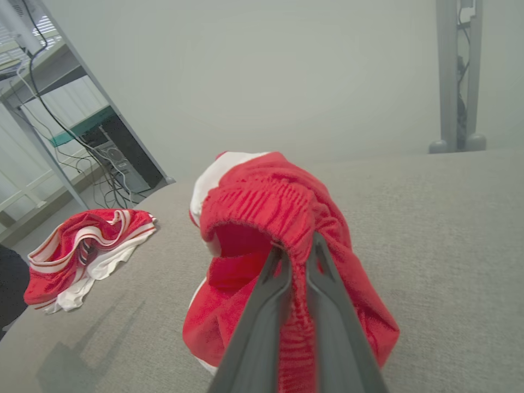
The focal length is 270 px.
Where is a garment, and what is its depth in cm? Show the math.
Position in the image: (93, 242)
Endpoints: (58, 227), (106, 276)
Apparent size = √((106 − 58)² + (276 − 227)²) = 69 px
Physical size ≈ 10.3 cm
Distance = focal length × physical size / apparent size = 270 × 10.3 / 69 = 40.3 cm
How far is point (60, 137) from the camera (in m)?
1.236
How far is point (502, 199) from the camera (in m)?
0.264
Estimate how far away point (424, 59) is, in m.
0.519
